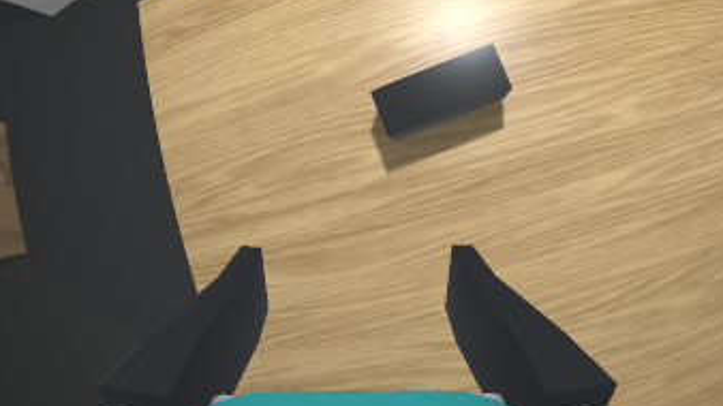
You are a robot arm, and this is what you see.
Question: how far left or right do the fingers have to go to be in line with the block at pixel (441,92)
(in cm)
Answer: Right by 6.5 centimeters.

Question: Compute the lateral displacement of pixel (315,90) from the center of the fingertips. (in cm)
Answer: Left by 3.8 centimeters.

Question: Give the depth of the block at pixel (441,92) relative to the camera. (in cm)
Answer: Around 31.9 centimeters.

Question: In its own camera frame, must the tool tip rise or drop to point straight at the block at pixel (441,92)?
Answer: Up.

